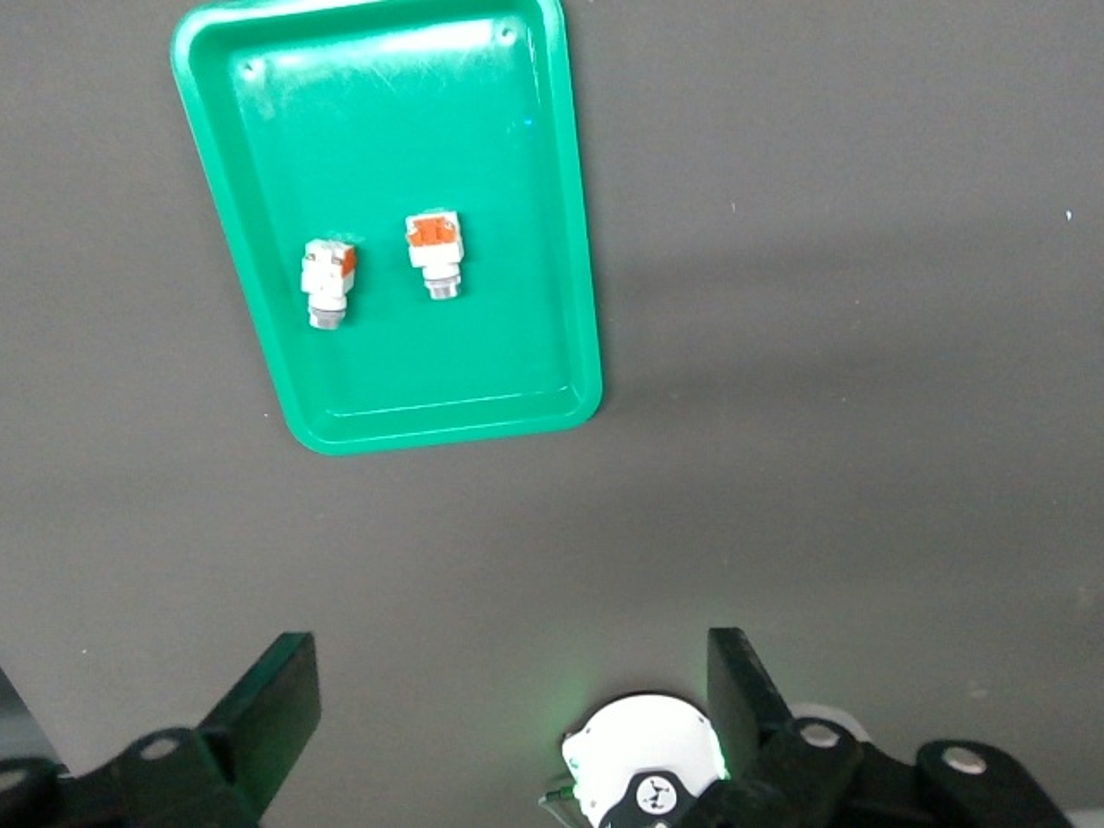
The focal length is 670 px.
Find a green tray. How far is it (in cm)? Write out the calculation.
Location: (347, 119)
Edge pixels: (226, 234), (582, 195)
Size in pixels = sqrt((582 - 226)^2 + (234 - 195)^2) = 358 px
Real size ≈ 26.5 cm
Depth = focal length * real size / size in pixels = 670 * 26.5 / 358 = 49.6 cm
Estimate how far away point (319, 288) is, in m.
0.498
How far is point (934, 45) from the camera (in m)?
0.464
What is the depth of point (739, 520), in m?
0.629
